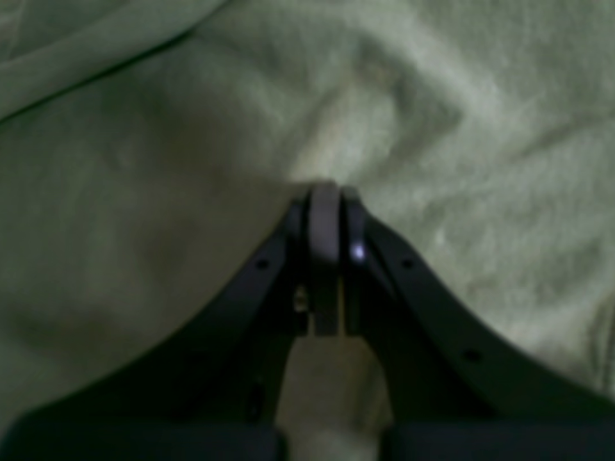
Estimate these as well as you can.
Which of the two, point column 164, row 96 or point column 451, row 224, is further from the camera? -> point column 164, row 96
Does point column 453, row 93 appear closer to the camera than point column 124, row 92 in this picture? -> yes
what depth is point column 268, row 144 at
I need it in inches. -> 5.4 inches
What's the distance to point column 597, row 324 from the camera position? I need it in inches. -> 4.3 inches
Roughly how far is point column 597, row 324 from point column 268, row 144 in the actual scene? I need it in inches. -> 5.2 inches
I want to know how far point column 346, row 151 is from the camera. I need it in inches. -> 5.2 inches
